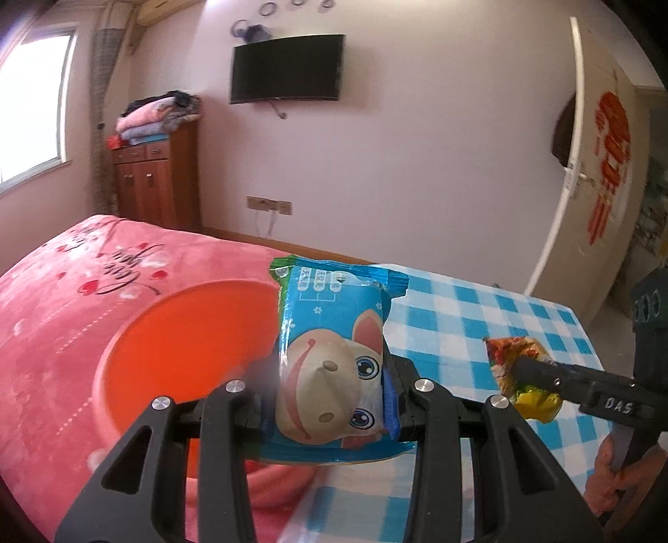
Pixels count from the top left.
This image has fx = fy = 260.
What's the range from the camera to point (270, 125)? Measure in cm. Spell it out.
One hundred forty-one centimetres.
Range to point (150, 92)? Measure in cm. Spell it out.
One hundred forty-two centimetres.
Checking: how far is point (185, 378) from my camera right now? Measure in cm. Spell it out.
Twenty-four centimetres.
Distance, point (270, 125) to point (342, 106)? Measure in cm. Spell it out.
Forty-eight centimetres.
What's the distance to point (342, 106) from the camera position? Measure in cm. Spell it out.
One hundred twenty-four centimetres.
